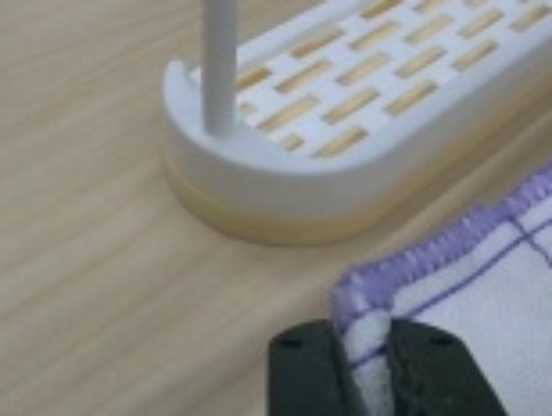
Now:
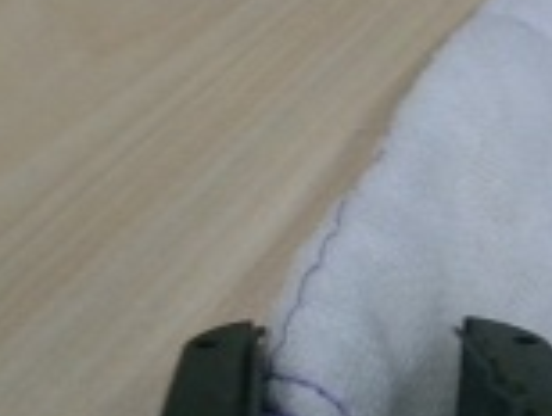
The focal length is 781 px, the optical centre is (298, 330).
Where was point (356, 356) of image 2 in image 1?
moved
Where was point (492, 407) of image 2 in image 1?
on the gripper
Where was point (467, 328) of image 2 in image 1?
on the gripper
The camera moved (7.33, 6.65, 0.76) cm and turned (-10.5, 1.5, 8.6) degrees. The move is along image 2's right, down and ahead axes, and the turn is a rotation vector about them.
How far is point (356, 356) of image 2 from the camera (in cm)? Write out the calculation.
In image 1: it moved, so can't triangulate
Estimated depth ≈ 9.2 cm
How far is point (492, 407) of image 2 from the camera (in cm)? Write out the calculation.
In image 1: it moves with the camera, so can't triangulate
Estimated depth ≈ 8.4 cm
